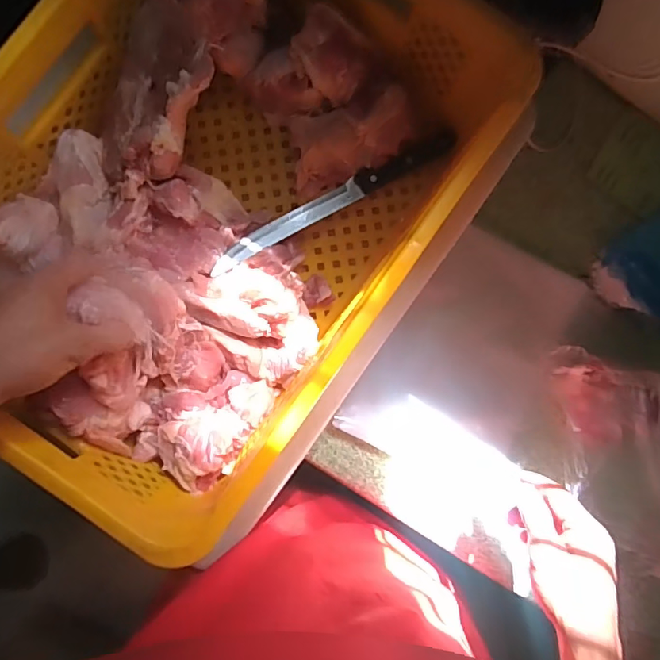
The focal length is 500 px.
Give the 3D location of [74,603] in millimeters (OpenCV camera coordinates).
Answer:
(-627, 672, 1228)

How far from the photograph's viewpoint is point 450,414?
2.035 feet

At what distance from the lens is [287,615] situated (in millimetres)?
374

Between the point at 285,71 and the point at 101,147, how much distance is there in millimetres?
194

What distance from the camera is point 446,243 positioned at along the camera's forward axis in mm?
521

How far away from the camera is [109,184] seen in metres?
0.49

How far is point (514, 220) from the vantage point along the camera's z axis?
595 millimetres

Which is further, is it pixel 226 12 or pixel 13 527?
pixel 13 527

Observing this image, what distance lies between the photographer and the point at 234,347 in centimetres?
49.4

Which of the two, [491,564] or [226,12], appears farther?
[491,564]

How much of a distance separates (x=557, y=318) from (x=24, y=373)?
1.749ft

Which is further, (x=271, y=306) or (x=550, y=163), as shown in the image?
(x=550, y=163)

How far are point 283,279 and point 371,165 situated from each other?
15.3cm

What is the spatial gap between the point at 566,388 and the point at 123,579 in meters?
1.21

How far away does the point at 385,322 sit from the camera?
520 mm

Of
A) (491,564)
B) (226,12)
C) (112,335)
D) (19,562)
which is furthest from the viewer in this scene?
(19,562)

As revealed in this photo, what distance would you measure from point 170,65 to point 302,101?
0.13 metres

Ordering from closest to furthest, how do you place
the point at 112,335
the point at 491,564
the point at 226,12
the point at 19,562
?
the point at 112,335
the point at 226,12
the point at 491,564
the point at 19,562

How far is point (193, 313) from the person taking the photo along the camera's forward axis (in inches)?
19.33

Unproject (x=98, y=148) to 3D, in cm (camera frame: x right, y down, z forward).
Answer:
(-22.3, -17.5, 48.0)

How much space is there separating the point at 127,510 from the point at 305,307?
0.25 meters

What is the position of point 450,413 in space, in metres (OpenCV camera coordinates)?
(0.149, 0.104, 0.621)

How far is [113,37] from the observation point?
451 mm
